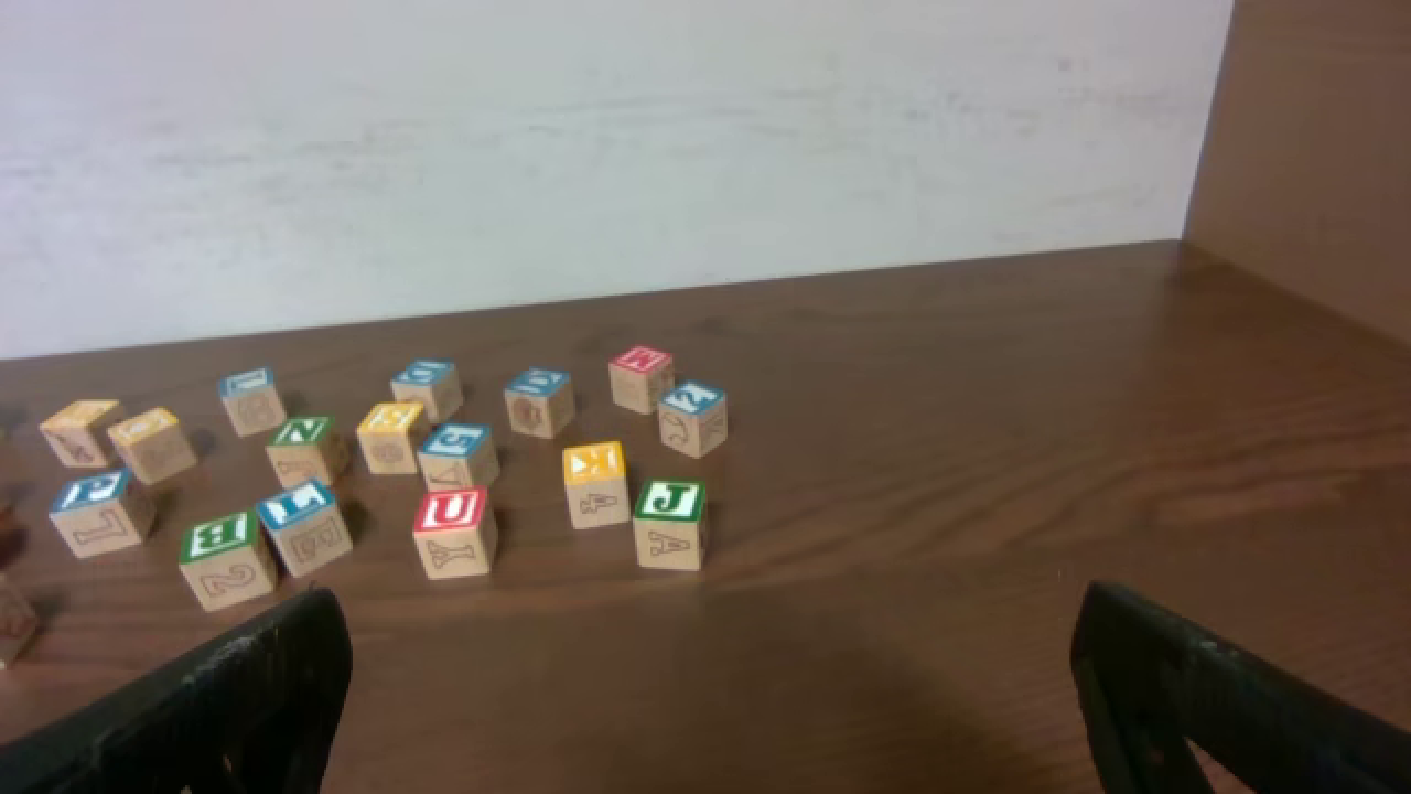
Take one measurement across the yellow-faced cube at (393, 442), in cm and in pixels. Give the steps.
Real size ≈ 3.9 cm
Endpoints: (393, 404), (393, 473)
Size in pixels = 473 - 404 = 69 px
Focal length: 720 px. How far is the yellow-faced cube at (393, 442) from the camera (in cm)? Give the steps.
Distance from the camera = focal length · real size / size in pixels = 720 · 3.9 / 69 = 40.7 cm
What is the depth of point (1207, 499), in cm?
35.1
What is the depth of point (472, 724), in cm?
27.0
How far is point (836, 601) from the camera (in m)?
0.310
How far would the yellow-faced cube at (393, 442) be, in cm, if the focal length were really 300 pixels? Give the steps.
Distance from the camera = focal length · real size / size in pixels = 300 · 3.9 / 69 = 17.0 cm
